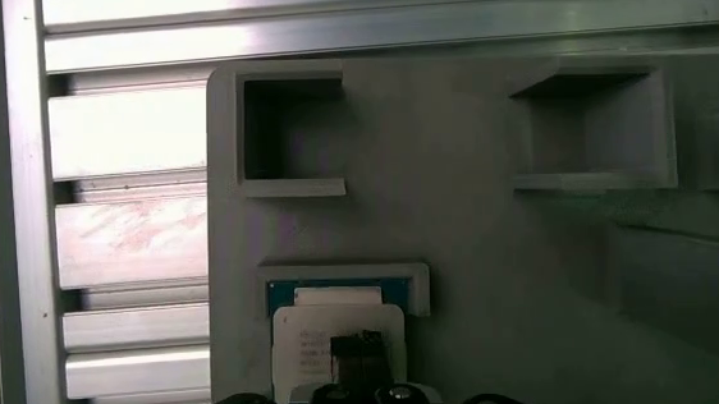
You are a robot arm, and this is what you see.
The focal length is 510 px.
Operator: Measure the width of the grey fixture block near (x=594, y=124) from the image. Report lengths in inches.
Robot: 1.9
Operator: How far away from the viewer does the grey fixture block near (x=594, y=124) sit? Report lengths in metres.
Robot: 0.173
